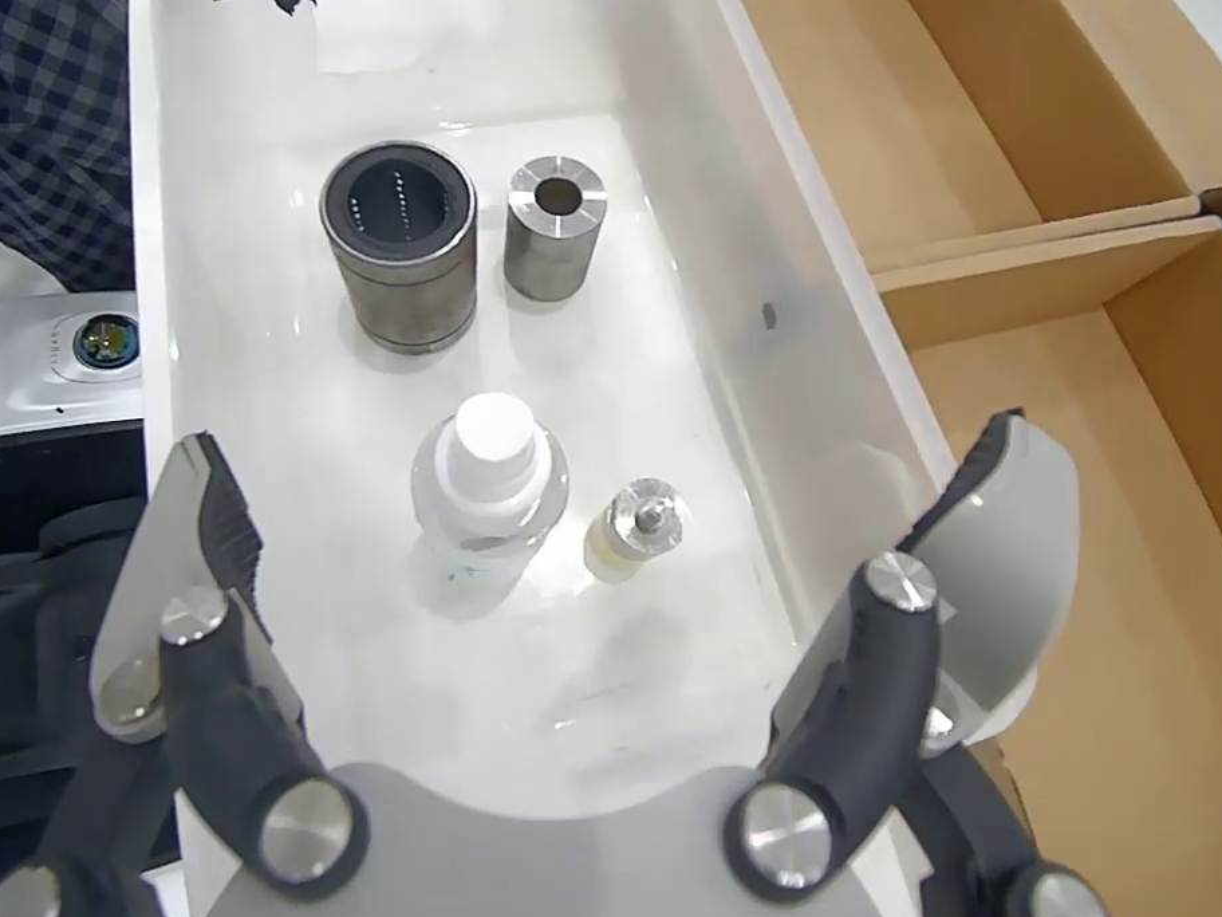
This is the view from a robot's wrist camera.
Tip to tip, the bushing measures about 6.0cm.
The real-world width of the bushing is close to 3.4cm.
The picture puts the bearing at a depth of 20.5cm.
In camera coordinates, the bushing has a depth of 23.6cm.
